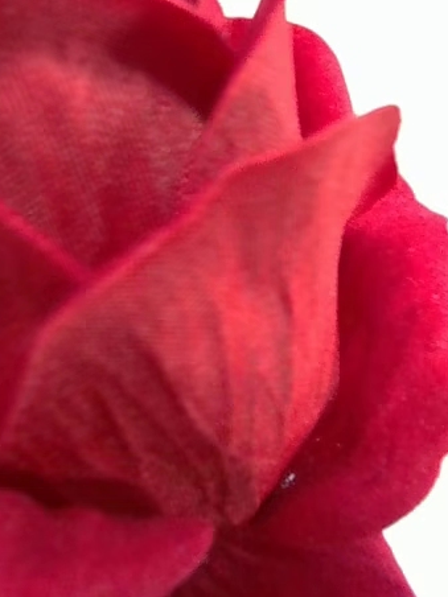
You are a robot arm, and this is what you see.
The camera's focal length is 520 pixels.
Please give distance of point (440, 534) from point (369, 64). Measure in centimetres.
37.6
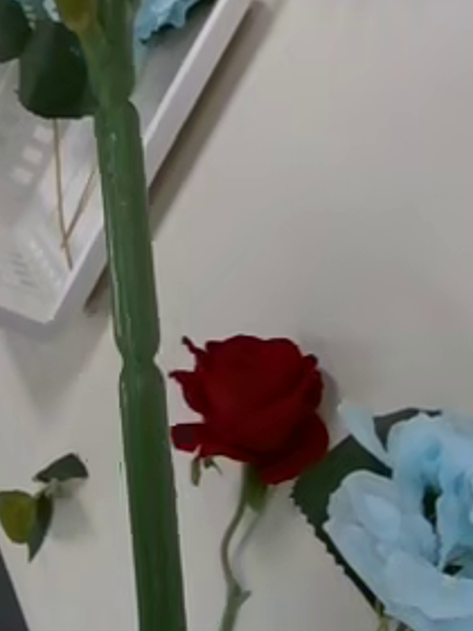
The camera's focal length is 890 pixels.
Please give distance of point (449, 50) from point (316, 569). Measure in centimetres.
30.1
